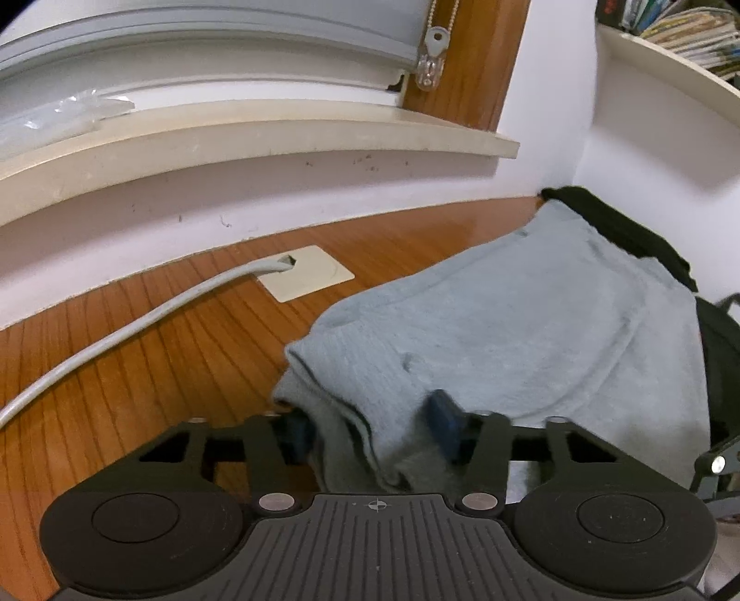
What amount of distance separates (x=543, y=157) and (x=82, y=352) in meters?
0.765

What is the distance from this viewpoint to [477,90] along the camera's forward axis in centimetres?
34.8

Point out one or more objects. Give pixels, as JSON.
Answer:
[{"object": "grey knit garment", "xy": [509, 324]}]

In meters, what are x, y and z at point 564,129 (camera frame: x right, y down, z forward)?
(0.410, -0.409, 0.595)

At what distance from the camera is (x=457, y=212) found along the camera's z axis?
1.435ft

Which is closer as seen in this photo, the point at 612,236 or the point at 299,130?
the point at 299,130

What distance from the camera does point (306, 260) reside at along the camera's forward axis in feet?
0.888

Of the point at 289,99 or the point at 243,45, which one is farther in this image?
the point at 289,99

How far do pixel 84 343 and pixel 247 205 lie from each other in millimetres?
170

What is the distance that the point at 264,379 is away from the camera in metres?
0.174

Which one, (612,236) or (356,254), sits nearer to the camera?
(356,254)

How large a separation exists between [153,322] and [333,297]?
0.124m

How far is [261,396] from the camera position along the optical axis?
16.5 cm

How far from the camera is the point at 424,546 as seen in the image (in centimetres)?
4.8

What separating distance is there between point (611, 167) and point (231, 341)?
0.991 m

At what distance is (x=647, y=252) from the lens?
0.542 meters

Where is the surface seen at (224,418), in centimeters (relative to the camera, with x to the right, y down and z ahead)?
(-7.4, 5.0, 15.0)

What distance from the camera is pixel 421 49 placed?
337 mm
